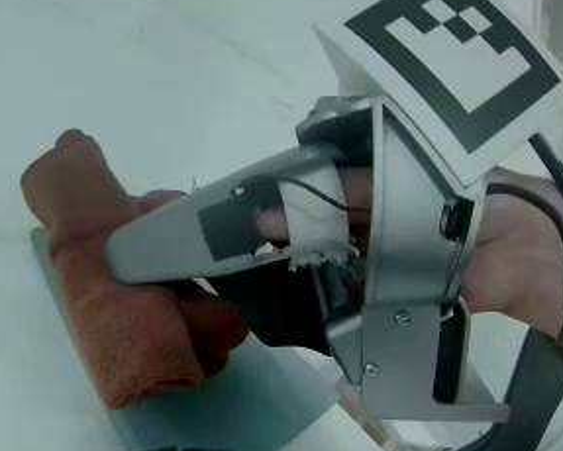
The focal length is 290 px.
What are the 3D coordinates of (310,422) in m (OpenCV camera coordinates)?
(0.025, 0.119, 0.163)

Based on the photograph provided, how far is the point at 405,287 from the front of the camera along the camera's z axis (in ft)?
0.315

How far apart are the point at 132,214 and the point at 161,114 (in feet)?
0.453

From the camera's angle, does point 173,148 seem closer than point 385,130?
No

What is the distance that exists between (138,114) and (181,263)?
169mm

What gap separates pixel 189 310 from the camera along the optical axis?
13.0cm

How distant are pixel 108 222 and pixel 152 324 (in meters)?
0.055

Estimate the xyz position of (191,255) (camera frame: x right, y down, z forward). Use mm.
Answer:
(-34, 11, 110)

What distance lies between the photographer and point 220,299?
0.143m

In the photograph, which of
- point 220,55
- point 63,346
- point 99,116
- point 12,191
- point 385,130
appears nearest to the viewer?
point 385,130

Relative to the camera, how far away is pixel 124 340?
0.104 metres

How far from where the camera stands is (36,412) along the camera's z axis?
0.075 metres

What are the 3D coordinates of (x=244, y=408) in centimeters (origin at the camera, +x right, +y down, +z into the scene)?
(-1.5, 9.8, 14.0)

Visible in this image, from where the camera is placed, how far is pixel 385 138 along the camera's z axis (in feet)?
0.297

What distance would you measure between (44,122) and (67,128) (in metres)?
0.018

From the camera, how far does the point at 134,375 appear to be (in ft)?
0.319

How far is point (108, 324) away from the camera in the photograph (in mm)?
106

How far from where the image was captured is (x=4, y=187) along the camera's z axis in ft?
0.507

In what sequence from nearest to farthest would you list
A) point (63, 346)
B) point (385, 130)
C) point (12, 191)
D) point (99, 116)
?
point (385, 130), point (63, 346), point (12, 191), point (99, 116)

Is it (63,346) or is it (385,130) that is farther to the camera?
(63,346)

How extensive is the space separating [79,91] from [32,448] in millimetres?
223

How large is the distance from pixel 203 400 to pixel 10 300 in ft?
0.422

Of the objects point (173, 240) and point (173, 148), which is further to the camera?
point (173, 148)
